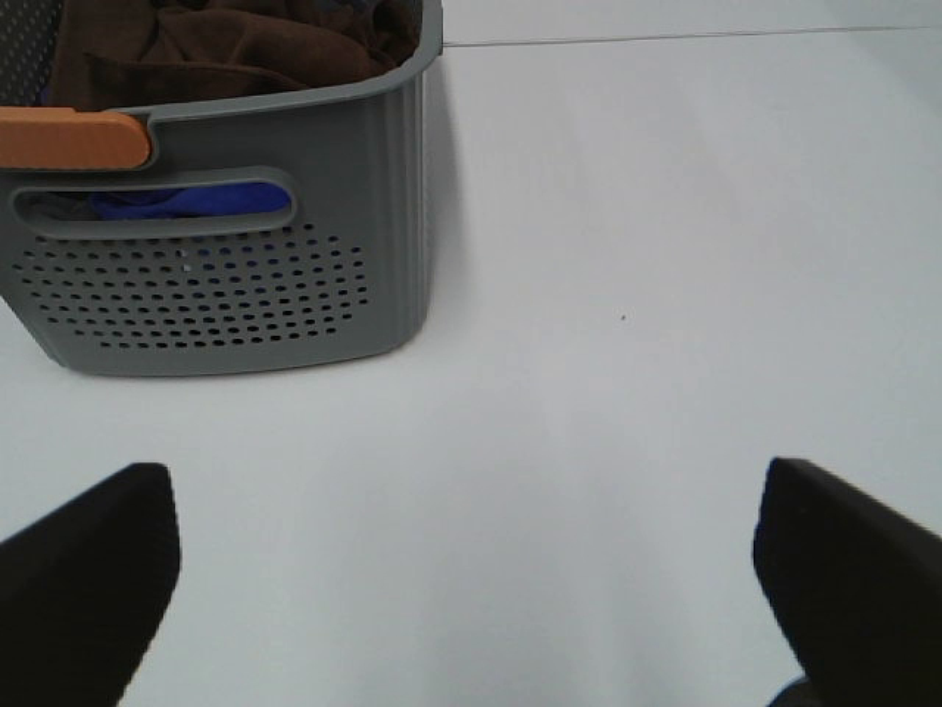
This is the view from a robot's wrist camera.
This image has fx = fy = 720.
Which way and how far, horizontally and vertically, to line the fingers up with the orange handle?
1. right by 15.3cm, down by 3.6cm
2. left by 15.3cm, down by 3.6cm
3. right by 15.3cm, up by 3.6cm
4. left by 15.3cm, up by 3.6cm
4
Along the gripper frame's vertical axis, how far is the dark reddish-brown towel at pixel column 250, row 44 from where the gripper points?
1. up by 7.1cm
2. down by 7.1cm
1
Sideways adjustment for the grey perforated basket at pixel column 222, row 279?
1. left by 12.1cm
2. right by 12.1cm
1
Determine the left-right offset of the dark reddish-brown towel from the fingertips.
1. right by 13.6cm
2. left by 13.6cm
2
